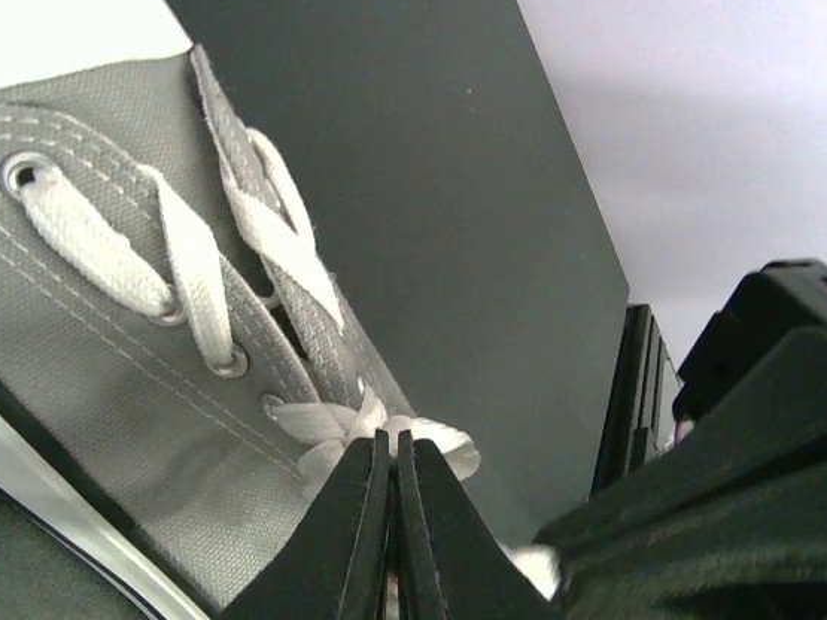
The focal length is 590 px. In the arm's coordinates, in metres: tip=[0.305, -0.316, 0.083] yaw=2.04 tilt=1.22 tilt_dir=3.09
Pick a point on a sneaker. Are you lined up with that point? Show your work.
Sneaker: at (142, 358)
Spot straight below the gripper: (222, 488)
Offset right in the picture ≈ -0.023 m
Offset up in the picture ≈ 0.021 m
Picture right, in the arm's axes = (cos(yaw), sin(yaw)) = (cos(2.04), sin(2.04)) = (-0.452, 0.892)
Picture up, in the arm's axes = (-sin(yaw), cos(yaw)) = (-0.892, -0.452)
Move = offset right * picture right + offset up * picture up = -0.023 * (-0.452, 0.892) + 0.021 * (-0.892, -0.452) = (-0.008, -0.030) m
Goal = tip + move = (0.305, -0.316) + (-0.008, -0.030) = (0.297, -0.346) m
Length of the move = sqrt((-0.008)^2 + (-0.030)^2) = 0.031 m
Lined up (within 0.02 m)? 0.031 >= 0.02, so no
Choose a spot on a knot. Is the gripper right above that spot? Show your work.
Knot: at (321, 425)
Spot straight below the gripper: (222, 488)
Offset right in the picture ≈ 0.003 m
Offset up in the picture ≈ 0.011 m
Picture right, in the arm's axes = (cos(yaw), sin(yaw)) = (cos(2.04), sin(2.04)) = (-0.452, 0.892)
Picture up, in the arm's axes = (-sin(yaw), cos(yaw)) = (-0.892, -0.452)
Move = offset right * picture right + offset up * picture up = 0.003 * (-0.452, 0.892) + 0.011 * (-0.892, -0.452) = (-0.011, -0.002) m
Goal = tip + move = (0.305, -0.316) + (-0.011, -0.002) = (0.294, -0.318) m
Length of the move = sqrt((-0.011)^2 + (-0.002)^2) = 0.011 m
Lined up (within 0.02 m)? 0.011 < 0.02, so yes
